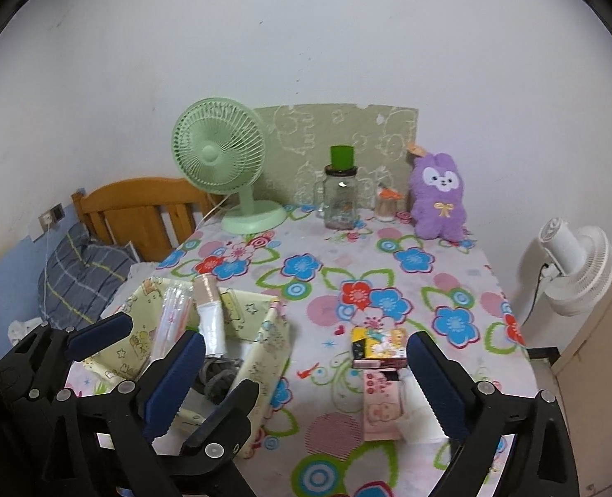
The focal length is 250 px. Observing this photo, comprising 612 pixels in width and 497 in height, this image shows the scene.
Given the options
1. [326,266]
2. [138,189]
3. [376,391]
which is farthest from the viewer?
[138,189]

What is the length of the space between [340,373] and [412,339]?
0.666 ft

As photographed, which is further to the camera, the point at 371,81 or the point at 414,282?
the point at 371,81

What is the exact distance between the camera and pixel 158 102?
0.624 m

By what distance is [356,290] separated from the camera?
404 millimetres

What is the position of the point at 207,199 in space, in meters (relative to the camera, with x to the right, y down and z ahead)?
(-0.305, -0.154, 0.739)

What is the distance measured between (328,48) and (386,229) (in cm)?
47.5

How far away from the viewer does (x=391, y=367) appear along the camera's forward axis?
0.270 meters

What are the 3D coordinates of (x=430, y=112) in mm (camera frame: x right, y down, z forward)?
(307, -340, 511)

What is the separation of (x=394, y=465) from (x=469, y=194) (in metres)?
0.660

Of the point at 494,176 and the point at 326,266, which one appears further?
the point at 494,176

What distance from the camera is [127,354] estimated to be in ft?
0.797

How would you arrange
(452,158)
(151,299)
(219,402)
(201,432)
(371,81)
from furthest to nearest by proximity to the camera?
(452,158) → (371,81) → (151,299) → (219,402) → (201,432)

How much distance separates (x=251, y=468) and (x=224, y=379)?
0.103m

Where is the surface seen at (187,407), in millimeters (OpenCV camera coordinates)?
(-140, 185, 233)

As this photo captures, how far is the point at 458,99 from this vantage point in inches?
18.45

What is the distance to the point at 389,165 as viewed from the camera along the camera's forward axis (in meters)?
0.612

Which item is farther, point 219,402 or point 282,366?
point 282,366

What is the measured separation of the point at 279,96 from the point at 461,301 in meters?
0.619

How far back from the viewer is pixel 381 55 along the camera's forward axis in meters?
0.464

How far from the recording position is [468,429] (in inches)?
2.05

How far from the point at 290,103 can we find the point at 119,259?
85.3 centimetres

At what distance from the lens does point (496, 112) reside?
0.448 metres
